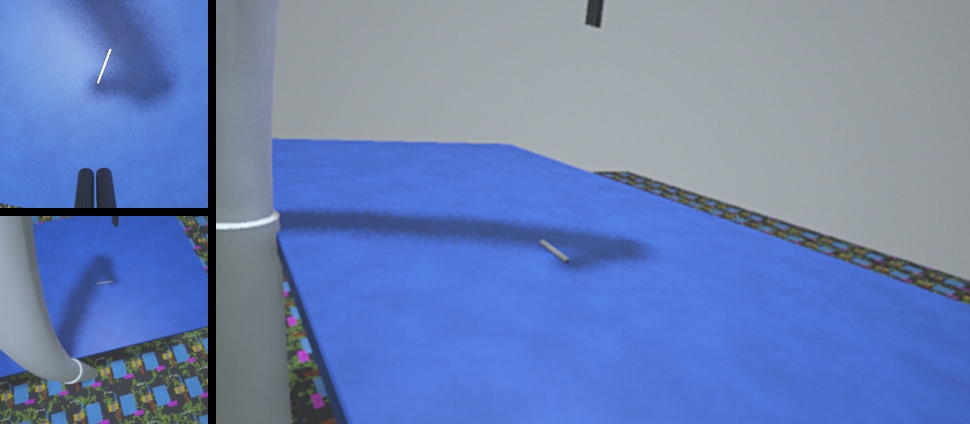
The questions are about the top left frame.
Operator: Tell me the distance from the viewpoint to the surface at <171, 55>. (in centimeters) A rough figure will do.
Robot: The surface at <171, 55> sits about 37 cm away.
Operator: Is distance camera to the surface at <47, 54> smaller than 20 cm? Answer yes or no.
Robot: no
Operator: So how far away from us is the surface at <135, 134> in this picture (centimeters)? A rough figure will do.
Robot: Depth: 42 cm.
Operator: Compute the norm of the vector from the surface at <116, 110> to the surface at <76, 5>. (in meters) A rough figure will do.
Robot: Around 0.22 m.
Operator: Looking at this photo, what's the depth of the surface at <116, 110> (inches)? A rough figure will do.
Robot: Estimated at 16 in.
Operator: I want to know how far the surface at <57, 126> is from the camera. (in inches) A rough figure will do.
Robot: Approximately 16 in.
